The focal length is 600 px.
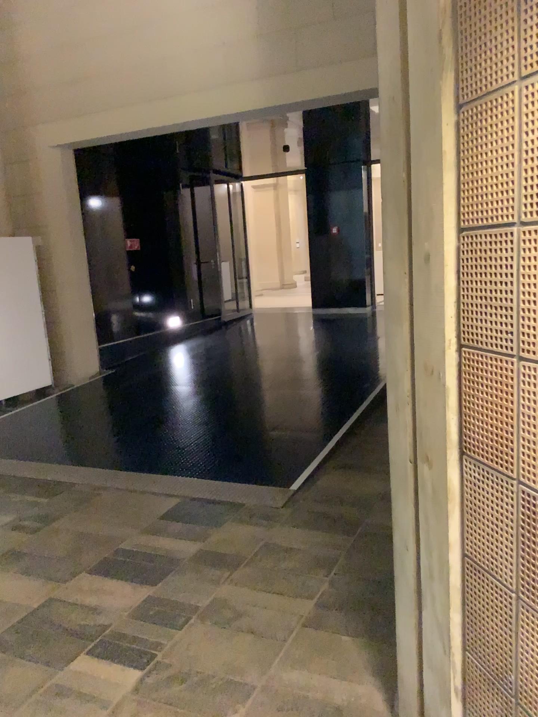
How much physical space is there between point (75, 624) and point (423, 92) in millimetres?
2473

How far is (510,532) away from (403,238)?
0.73m

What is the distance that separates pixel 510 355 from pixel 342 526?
2.41 meters

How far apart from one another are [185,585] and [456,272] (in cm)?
216

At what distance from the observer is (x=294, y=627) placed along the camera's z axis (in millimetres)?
2486

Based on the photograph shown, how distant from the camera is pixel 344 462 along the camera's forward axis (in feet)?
14.4

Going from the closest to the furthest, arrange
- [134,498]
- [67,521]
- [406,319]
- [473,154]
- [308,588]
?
[473,154] → [406,319] → [308,588] → [67,521] → [134,498]

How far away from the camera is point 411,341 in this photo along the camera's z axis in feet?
5.01

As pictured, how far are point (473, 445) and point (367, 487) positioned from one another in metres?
2.69

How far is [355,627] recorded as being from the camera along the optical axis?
246 centimetres

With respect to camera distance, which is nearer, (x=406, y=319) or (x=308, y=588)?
(x=406, y=319)

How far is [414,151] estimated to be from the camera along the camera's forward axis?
1391mm

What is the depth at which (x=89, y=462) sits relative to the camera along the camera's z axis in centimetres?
490

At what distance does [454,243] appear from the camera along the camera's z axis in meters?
1.31

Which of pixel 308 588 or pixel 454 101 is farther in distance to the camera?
pixel 308 588

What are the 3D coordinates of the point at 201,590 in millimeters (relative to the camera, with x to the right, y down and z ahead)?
(-320, 1098, 2797)

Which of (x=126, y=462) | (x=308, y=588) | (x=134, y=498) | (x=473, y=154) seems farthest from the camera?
(x=126, y=462)

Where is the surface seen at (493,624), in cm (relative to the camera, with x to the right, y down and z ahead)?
(50, 60, 133)

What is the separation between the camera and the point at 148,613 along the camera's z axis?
2650 millimetres

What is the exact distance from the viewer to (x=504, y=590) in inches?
50.0

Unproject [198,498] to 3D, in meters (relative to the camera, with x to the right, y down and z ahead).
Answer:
(-0.46, 0.93, 3.90)

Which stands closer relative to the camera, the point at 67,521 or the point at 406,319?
the point at 406,319

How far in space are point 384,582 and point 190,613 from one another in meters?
0.89
